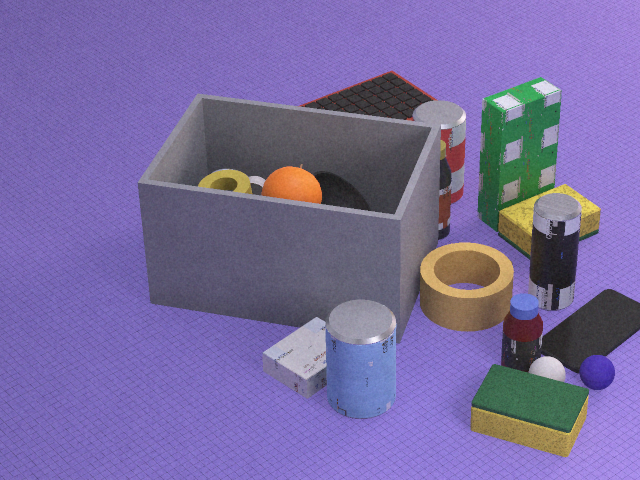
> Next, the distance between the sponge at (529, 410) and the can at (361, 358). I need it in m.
0.18m
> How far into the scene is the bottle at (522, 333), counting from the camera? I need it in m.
1.71m
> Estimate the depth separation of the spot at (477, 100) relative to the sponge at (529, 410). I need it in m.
0.59m
